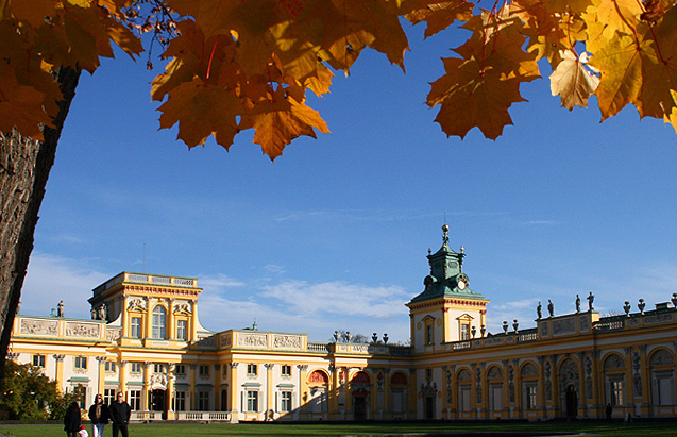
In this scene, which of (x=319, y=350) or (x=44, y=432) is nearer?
(x=44, y=432)

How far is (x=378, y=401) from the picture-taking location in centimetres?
5750

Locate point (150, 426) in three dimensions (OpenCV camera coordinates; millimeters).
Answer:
(-8981, 9957, 37167)

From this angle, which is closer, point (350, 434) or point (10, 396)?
point (10, 396)

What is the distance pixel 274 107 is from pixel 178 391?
53100mm

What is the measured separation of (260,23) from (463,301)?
56604mm

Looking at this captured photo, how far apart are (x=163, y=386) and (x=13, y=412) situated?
32.4m

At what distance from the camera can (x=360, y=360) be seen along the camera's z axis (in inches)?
2267

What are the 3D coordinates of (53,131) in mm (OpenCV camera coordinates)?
(-846, -260, 2299)

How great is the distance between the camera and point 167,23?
421 centimetres

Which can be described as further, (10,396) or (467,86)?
(10,396)

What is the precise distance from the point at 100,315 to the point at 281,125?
181 feet

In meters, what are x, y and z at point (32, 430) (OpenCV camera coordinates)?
(-11.40, 7.88, 29.14)

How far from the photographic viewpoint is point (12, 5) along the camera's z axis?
74.2 inches

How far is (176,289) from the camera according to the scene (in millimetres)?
54692

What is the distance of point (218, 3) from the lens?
1386 millimetres

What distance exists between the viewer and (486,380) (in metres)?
49.7

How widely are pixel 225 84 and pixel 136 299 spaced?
176ft

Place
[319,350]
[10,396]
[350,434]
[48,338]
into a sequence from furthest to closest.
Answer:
[319,350] > [48,338] > [350,434] > [10,396]

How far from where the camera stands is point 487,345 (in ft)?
163

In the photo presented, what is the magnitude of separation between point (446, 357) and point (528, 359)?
9.21 meters

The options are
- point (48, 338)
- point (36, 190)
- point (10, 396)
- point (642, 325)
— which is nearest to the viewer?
point (36, 190)

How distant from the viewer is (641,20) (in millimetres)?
1611
